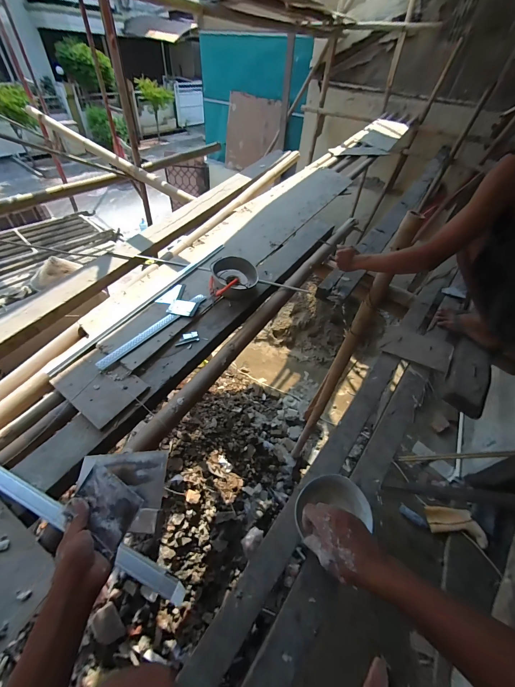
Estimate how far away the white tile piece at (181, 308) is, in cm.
101.6
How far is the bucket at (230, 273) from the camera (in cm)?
111.6
